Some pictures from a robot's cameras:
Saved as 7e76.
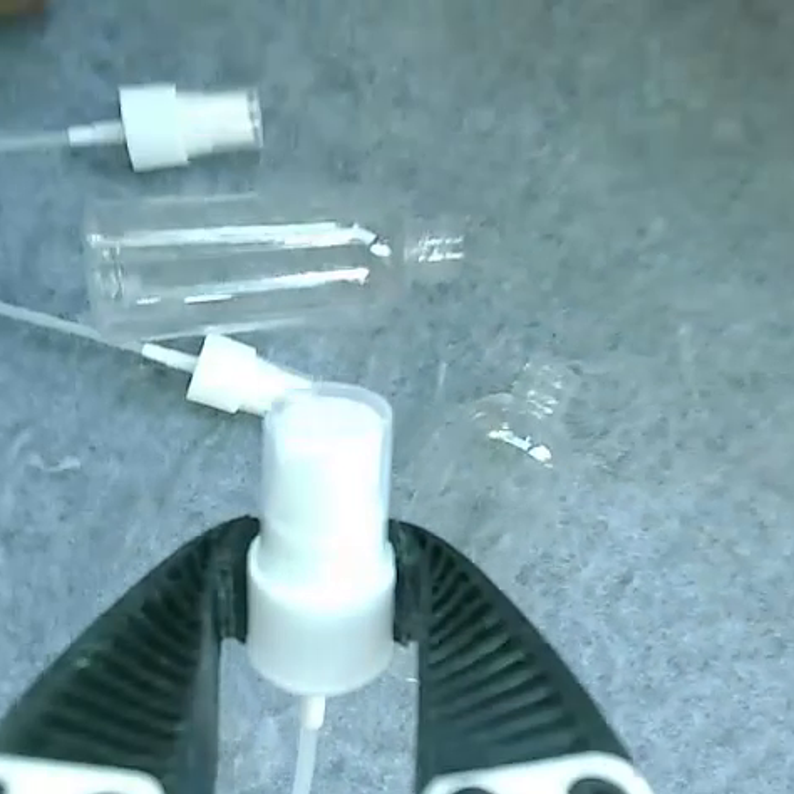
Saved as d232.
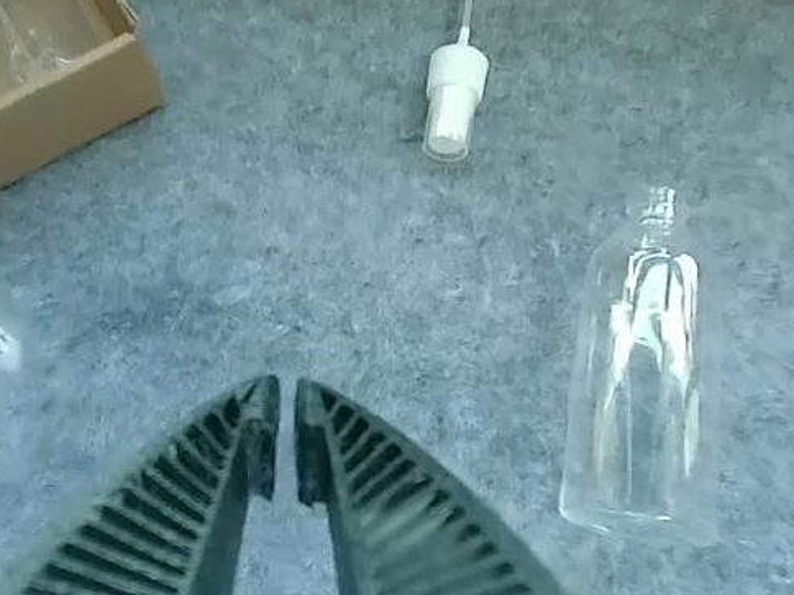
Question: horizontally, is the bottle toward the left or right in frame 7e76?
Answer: left

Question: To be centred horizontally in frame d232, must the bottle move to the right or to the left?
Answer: left

